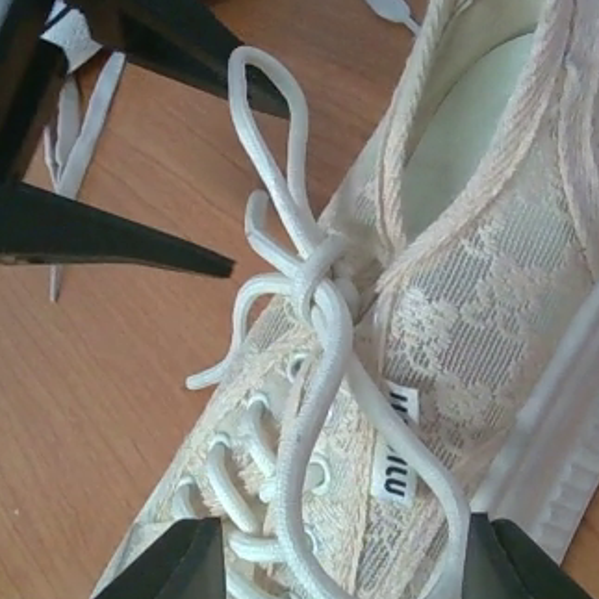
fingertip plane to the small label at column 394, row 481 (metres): 0.046
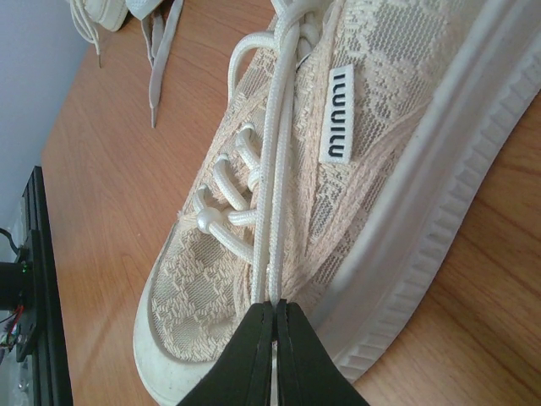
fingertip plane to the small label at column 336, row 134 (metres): 0.015
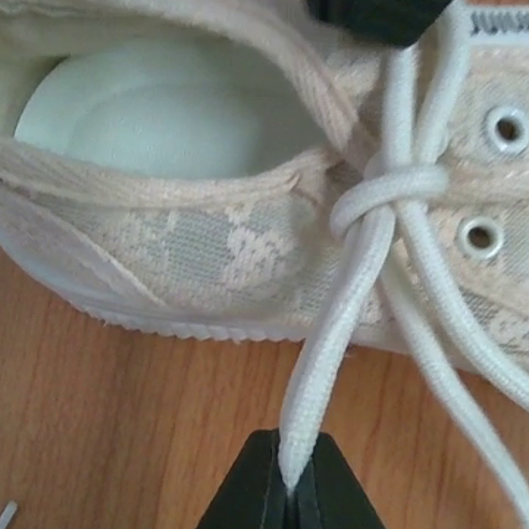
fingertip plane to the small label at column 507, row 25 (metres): 0.045
